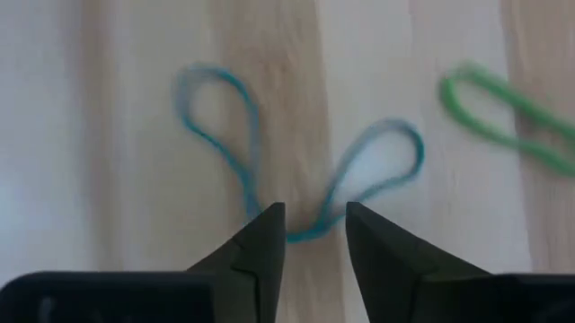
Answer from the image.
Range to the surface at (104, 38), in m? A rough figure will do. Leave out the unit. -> 0.12
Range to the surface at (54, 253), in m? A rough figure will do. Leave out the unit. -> 0.12
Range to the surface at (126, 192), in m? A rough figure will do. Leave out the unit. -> 0.12
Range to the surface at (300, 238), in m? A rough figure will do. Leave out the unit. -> 0.12
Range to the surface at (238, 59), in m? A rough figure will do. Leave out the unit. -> 0.13
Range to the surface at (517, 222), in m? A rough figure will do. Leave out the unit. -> 0.13
